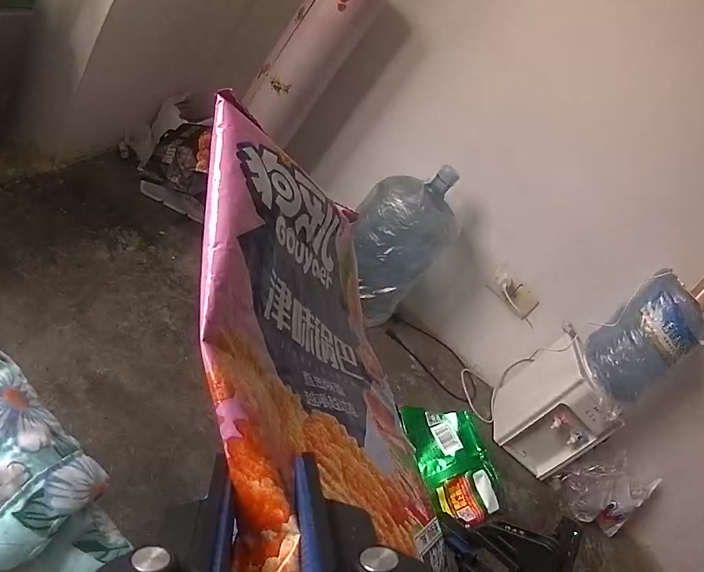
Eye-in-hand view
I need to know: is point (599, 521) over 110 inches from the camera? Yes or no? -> No.
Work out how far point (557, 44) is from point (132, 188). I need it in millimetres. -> Approximately 1269 millimetres.
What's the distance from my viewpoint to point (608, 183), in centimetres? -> Approximately 128.9 centimetres.
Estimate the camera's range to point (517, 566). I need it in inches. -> Approximately 15.1 inches.
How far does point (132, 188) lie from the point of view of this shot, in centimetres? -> Approximately 120.0 centimetres.
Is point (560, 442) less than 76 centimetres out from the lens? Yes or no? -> No.
